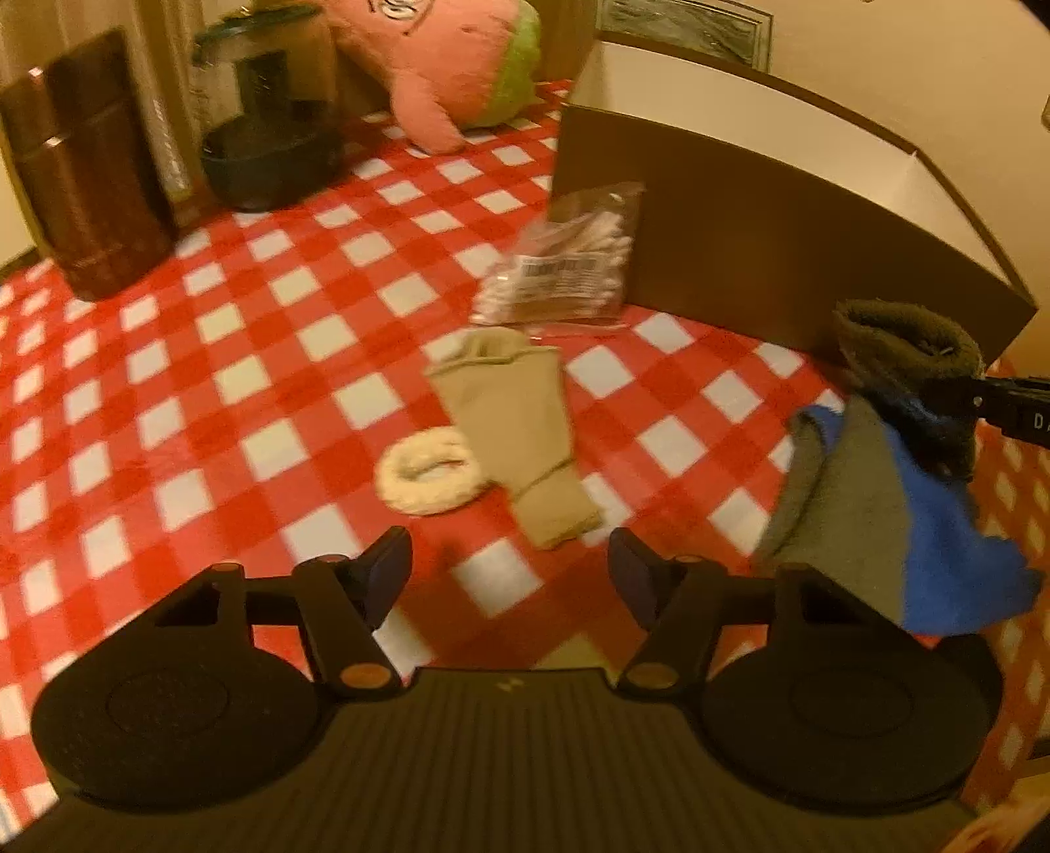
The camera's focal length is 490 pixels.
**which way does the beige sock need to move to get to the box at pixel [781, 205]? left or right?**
right

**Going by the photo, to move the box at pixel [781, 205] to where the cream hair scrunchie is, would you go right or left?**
left

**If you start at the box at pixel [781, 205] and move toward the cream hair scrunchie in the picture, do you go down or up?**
down

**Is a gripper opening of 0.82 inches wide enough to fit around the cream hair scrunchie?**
No.

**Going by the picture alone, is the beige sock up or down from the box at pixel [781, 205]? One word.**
down

